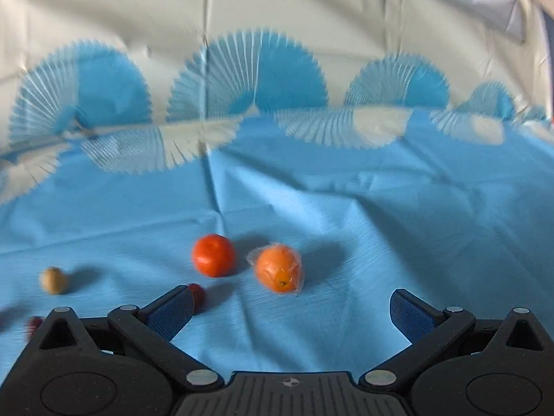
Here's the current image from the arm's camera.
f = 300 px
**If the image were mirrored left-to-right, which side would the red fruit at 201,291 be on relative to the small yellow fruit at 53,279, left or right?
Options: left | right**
left

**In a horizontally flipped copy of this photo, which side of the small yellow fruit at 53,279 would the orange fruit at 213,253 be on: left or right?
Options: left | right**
left

